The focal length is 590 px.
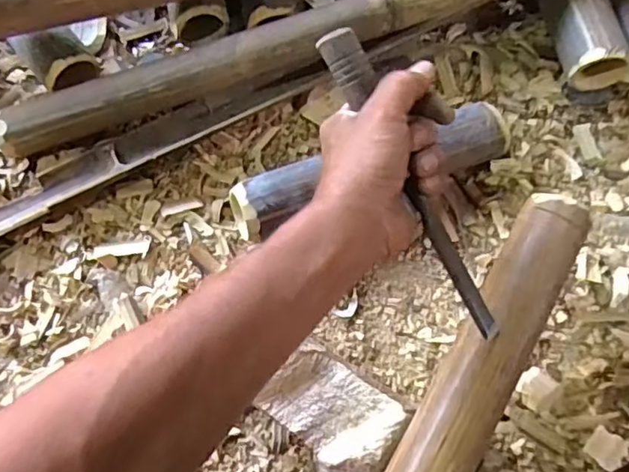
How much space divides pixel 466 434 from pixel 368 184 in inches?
7.94

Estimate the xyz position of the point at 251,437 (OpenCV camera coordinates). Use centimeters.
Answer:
(-5.4, 16.9, 50.8)

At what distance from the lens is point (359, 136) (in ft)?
1.216

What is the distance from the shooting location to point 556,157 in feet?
2.004

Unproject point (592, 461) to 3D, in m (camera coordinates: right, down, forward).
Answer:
(0.226, 0.183, 0.530)

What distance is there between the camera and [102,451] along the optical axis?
0.882 ft

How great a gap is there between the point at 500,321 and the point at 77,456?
1.022 ft

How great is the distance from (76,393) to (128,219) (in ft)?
0.939

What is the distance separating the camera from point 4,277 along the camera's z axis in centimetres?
50.4

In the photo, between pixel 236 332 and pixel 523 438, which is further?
pixel 523 438

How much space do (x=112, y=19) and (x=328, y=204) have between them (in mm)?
389

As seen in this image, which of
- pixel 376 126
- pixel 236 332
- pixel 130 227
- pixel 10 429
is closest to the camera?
pixel 10 429

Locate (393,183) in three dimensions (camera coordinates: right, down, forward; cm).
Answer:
(4.8, -3.3, 36.7)

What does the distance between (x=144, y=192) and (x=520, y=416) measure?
38.4 centimetres

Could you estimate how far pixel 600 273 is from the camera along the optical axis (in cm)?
57.0

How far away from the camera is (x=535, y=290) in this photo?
0.464 m

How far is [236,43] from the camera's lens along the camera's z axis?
51.8 centimetres

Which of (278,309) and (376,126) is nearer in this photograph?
(278,309)

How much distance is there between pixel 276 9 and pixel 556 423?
0.439m

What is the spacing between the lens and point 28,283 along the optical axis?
0.507 metres

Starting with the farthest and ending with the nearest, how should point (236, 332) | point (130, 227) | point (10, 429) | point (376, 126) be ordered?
point (130, 227), point (376, 126), point (236, 332), point (10, 429)

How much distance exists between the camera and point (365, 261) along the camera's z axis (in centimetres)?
36.4

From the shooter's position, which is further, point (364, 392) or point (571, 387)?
point (571, 387)
